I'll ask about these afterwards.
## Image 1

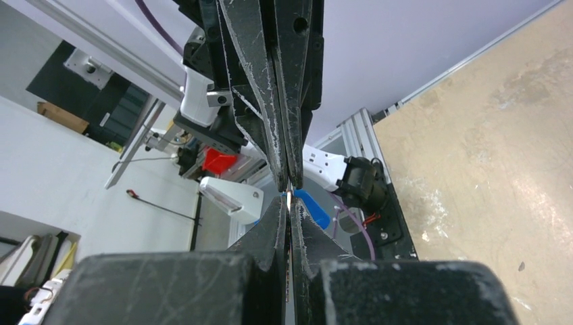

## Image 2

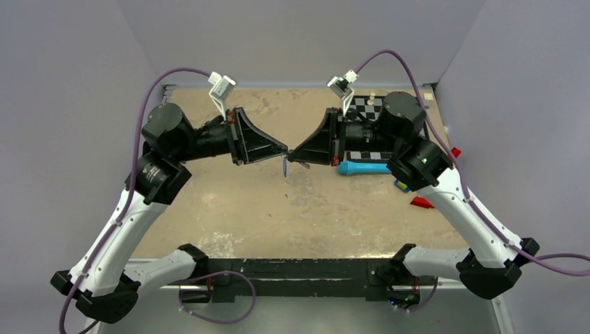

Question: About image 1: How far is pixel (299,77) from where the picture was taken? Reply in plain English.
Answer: From where the picture was taken, pixel (299,77) is about 14.5 cm away.

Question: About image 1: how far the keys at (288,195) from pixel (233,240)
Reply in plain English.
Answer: A string stretched from the keys at (288,195) to pixel (233,240) would measure 89.6 cm.

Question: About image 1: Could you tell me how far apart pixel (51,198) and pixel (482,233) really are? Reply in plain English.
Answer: A straight line from pixel (51,198) to pixel (482,233) would be 268.4 cm long.

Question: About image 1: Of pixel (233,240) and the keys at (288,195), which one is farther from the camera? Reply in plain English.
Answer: Depth comparison of the keys at (288,195) and pixel (233,240): the farther is pixel (233,240).

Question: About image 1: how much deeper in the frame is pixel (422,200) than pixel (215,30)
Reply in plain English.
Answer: Pixel (422,200) sits deeper in the scene than pixel (215,30), by 41.8 cm.

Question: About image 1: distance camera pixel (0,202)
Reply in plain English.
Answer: The camera depth at pixel (0,202) is 192.5 cm.

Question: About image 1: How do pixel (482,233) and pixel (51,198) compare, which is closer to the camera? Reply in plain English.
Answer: Comparing how far pixel (482,233) and pixel (51,198) are from the camera, the nearer is pixel (482,233).

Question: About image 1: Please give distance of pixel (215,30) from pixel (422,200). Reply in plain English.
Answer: A string stretched from pixel (215,30) to pixel (422,200) would measure 53.9 cm.

